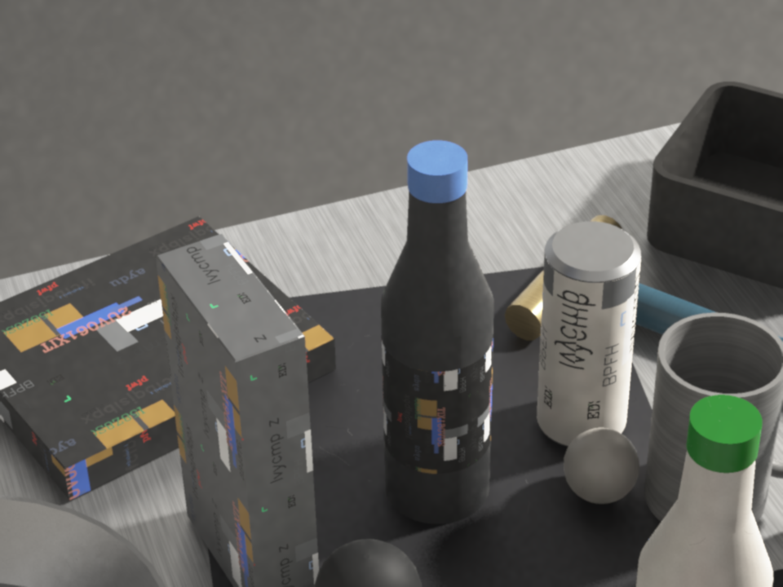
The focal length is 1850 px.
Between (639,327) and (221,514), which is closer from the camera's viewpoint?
(221,514)

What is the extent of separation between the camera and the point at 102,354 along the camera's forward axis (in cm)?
112.1

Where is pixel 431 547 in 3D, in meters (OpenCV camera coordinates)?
(0.022, 0.141, 1.031)

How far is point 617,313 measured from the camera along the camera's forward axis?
1.023m

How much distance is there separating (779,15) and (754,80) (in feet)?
0.697

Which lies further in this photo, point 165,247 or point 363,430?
point 165,247

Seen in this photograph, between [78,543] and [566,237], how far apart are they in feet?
1.030

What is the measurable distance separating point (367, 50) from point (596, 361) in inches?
82.72

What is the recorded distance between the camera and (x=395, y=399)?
3.274 feet

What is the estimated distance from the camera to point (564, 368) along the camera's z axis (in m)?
1.050

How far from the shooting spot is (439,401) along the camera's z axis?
0.985 m

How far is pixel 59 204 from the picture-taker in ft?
9.080

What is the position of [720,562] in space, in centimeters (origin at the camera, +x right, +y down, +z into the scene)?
(14.2, 11.6, 80.0)

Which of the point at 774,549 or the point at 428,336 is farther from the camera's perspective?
the point at 774,549

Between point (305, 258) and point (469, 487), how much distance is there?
10.30 inches

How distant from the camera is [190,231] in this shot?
3.985 feet

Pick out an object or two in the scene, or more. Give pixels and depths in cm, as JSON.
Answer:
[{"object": "ball", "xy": [601, 465], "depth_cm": 102.7}, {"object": "bottle", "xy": [437, 350], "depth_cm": 96.2}]

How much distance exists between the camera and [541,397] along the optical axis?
108.2 centimetres
